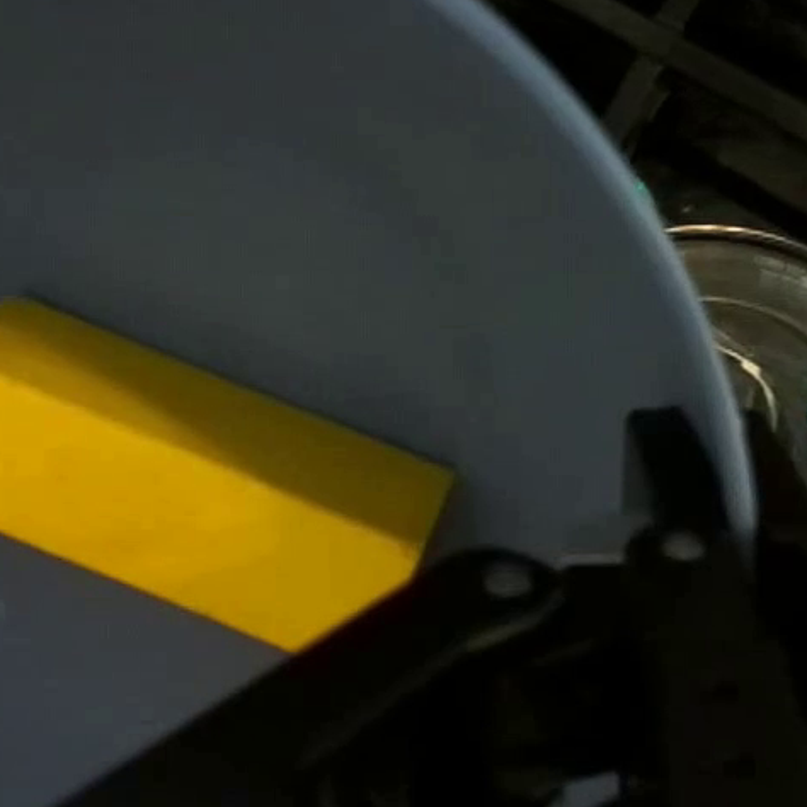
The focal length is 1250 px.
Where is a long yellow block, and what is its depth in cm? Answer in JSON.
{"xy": [169, 474], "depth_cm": 21.0}
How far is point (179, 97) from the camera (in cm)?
19.2
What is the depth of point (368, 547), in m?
0.209
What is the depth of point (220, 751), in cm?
9.7
